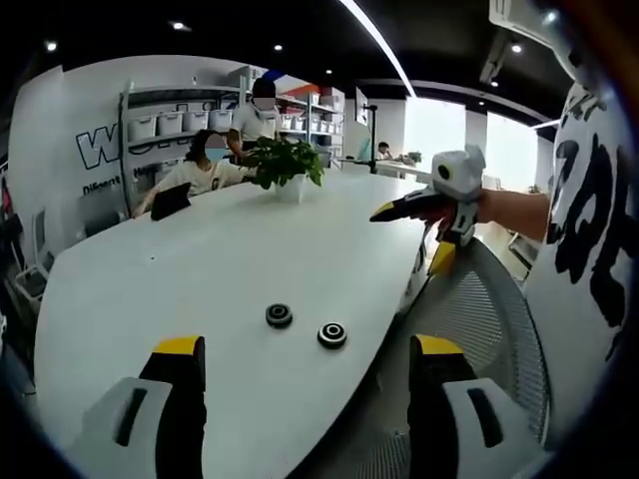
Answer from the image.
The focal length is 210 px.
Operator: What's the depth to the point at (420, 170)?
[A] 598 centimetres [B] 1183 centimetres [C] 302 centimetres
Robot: C
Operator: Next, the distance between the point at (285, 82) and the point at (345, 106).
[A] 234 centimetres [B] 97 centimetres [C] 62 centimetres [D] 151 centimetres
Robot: A
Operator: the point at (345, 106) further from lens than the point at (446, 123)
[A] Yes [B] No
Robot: A
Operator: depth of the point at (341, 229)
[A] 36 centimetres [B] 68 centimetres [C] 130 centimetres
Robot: B
